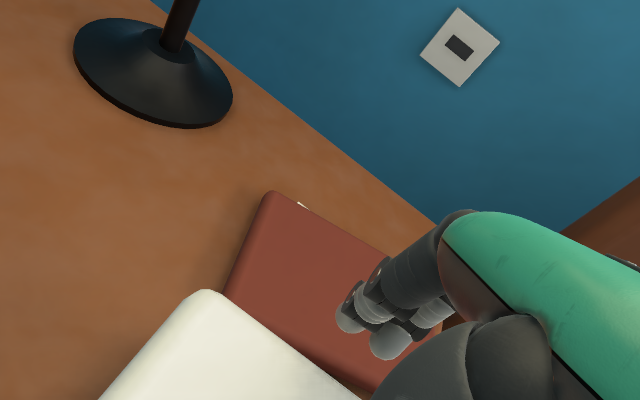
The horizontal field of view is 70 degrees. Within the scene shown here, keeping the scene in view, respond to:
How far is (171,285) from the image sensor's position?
0.37 meters

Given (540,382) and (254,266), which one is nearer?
(540,382)

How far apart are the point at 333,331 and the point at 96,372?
185mm

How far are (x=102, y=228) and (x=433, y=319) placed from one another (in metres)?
0.27

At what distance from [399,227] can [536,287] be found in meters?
0.51

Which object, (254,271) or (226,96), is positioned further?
(226,96)

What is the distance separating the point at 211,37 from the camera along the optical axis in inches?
64.29

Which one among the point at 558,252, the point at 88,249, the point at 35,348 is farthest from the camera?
the point at 88,249

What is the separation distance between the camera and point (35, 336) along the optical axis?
0.29 meters

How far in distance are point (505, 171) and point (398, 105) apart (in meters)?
0.42

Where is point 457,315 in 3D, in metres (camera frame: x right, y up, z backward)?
(0.264, -0.222, -0.877)

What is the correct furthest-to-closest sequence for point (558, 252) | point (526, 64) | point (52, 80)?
point (526, 64) → point (52, 80) → point (558, 252)

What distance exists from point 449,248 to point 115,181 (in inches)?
13.67

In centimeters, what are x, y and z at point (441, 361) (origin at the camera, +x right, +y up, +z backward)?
(2.5, -3.3, -9.4)

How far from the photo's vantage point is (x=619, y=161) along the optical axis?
4.532 ft

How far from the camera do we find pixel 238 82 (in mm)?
614

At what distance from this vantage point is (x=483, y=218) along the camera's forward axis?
0.14 meters

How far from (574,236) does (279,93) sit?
116.9 centimetres

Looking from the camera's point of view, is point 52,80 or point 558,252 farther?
point 52,80

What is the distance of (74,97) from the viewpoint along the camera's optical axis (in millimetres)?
442

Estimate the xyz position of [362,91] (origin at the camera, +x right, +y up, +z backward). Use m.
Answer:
(0.144, 0.367, -1.544)

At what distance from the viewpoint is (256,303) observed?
37.1cm

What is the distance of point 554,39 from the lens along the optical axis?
1.28 meters
